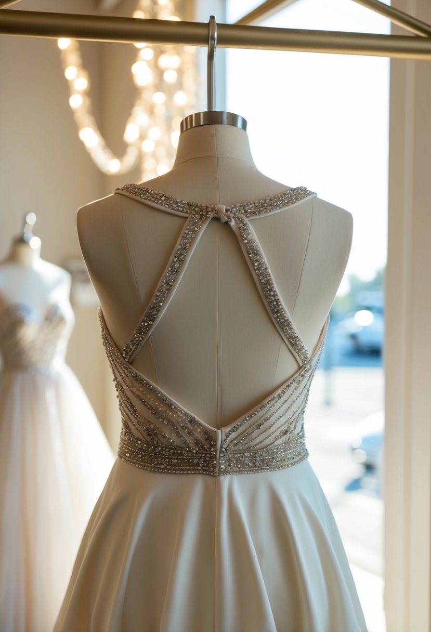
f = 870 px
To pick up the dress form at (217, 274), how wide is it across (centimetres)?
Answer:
About 40cm, judging by the image.
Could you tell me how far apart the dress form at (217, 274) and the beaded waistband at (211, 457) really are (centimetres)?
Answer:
roughly 25cm
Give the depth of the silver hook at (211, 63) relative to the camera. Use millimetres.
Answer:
I'd say 1192mm.
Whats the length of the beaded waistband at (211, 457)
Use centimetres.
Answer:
It comes to about 26cm.
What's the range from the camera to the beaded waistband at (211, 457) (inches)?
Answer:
47in, roughly.
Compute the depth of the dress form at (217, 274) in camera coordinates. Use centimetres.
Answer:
Looks like 119cm.
